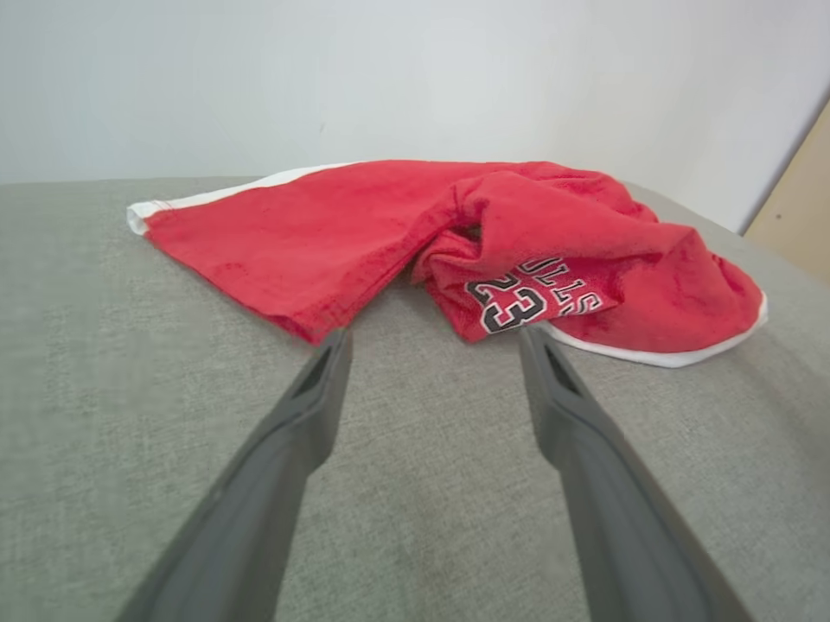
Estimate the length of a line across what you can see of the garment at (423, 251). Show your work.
Real size ≈ 35.0 cm
Edge pixels: (138, 233), (743, 273)
Size in the image = √((743 - 138)² + (273 - 233)²) = 606 px
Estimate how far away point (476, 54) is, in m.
0.539
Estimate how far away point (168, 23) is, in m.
0.375
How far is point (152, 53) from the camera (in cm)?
38.2
